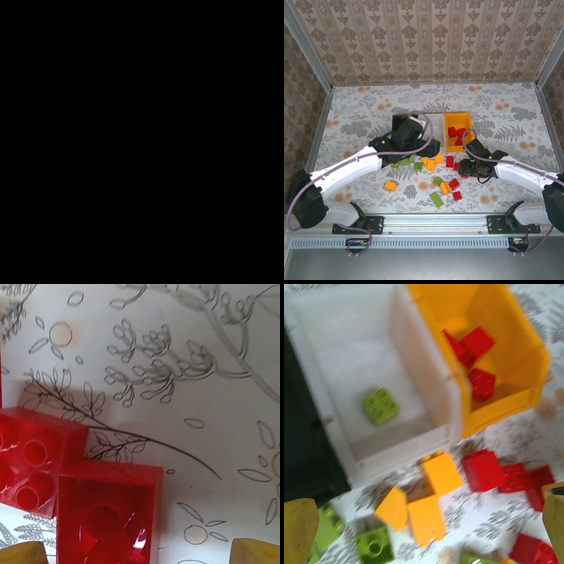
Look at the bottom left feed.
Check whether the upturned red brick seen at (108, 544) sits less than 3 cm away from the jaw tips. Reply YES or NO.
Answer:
YES.
